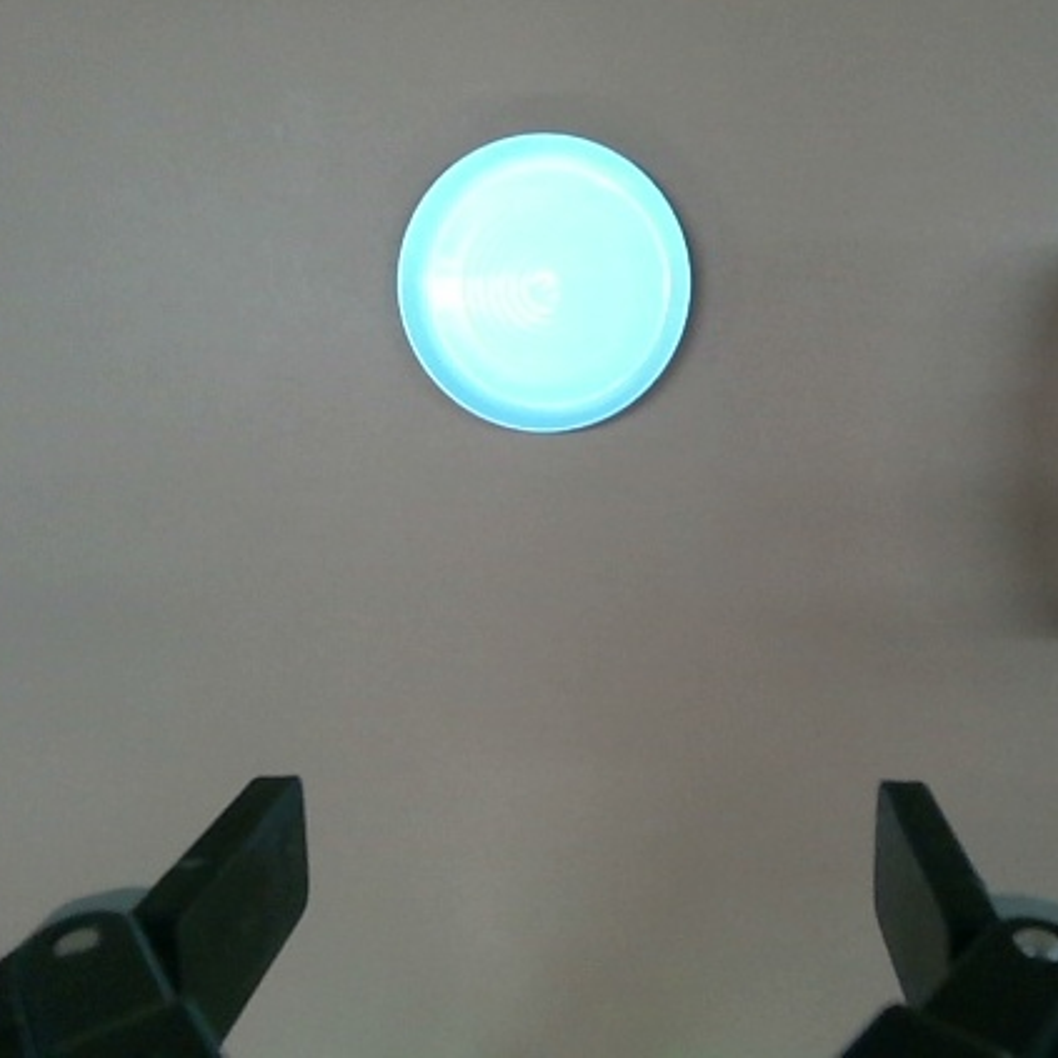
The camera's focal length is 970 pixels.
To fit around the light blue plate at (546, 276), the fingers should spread 0.186 meters.
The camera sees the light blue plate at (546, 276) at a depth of 0.623 meters.
